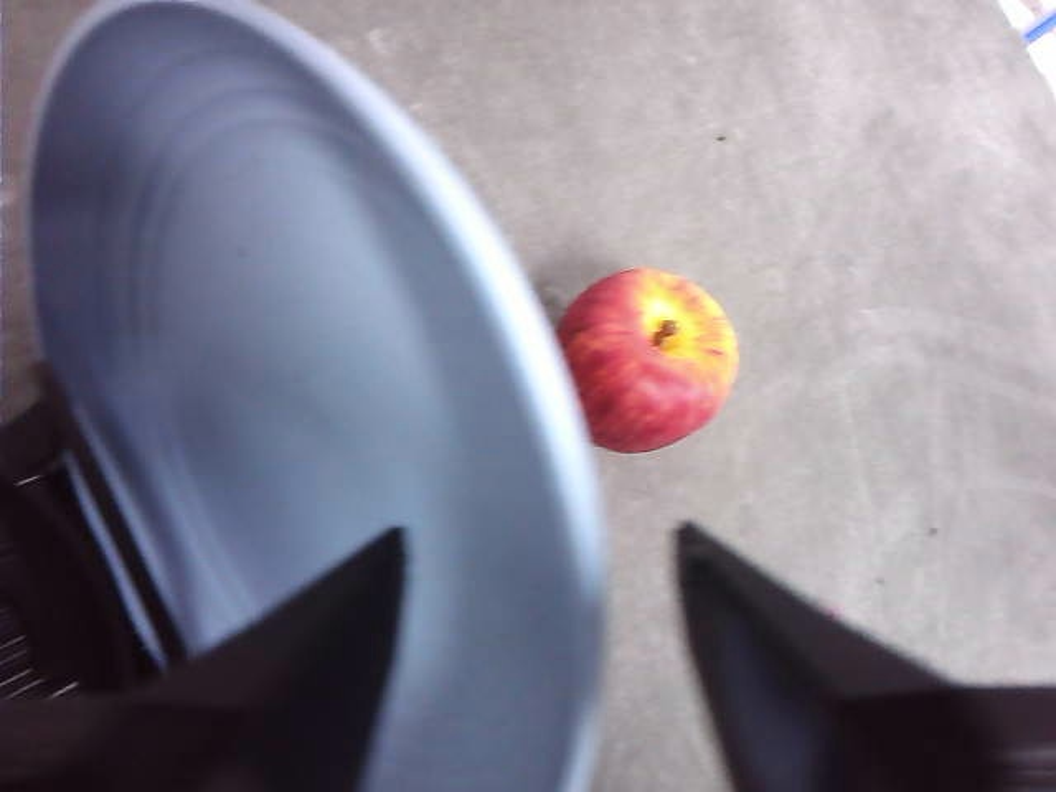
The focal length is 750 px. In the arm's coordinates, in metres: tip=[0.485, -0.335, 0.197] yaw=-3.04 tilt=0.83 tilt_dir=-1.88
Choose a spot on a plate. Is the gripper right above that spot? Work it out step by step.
Plate: at (299, 339)
Going straight down, the gripper lands at: (495, 595)
Offset right in the picture ~ -0.040 m
Offset up in the picture ~ 0.061 m
Picture right, in the arm's axes = (cos(yaw), sin(yaw)) = (cos(-3.04), sin(-3.04)) = (-0.995, -0.101)
Picture up, in the arm's axes = (-sin(yaw), cos(yaw)) = (0.101, -0.995)
Move = offset right * picture right + offset up * picture up = -0.040 * (-0.995, -0.101) + 0.061 * (0.101, -0.995) = (0.046, -0.057) m
Target = tip + move = (0.485, -0.335) + (0.046, -0.057) = (0.531, -0.392) m
Length of the move = sqrt(0.046**2 + (-0.057)**2) = 0.073 m
Lined up (within 0.02 m)? 0.073 >= 0.02, so no
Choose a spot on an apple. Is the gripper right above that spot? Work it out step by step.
Apple: at (647, 339)
Going straight down, the gripper lands at: (495, 595)
Offset right in the picture ~ 0.087 m
Offset up in the picture ~ 0.109 m
Picture right, in the arm's axes = (cos(yaw), sin(yaw)) = (cos(-3.04), sin(-3.04)) = (-0.995, -0.101)
Picture up, in the arm's axes = (-sin(yaw), cos(yaw)) = (0.101, -0.995)
Move = offset right * picture right + offset up * picture up = 0.087 * (-0.995, -0.101) + 0.109 * (0.101, -0.995) = (-0.076, -0.117) m
Target = tip + move = (0.485, -0.335) + (-0.076, -0.117) = (0.409, -0.452) m
Length of the move = sqrt((-0.076)**2 + (-0.117)**2) = 0.140 m
Lined up (within 0.02 m)? 0.140 >= 0.02, so no
